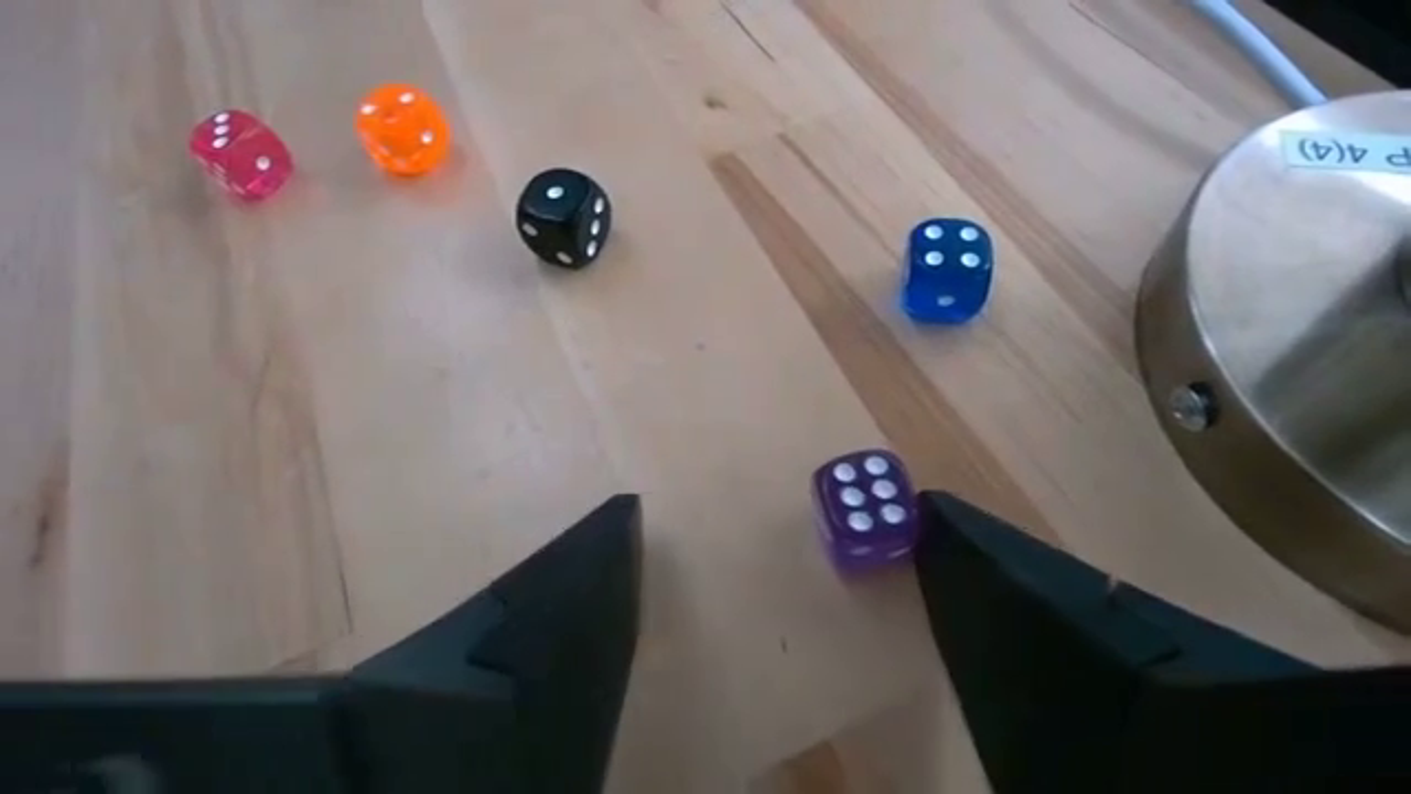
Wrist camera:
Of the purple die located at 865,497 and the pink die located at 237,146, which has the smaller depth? the purple die
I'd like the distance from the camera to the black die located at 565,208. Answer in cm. 13.3 cm
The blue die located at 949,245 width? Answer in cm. 1.4 cm
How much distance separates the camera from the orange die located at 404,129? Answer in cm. 15.3 cm
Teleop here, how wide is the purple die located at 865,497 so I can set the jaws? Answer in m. 0.014 m
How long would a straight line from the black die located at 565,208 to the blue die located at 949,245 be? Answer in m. 0.070 m
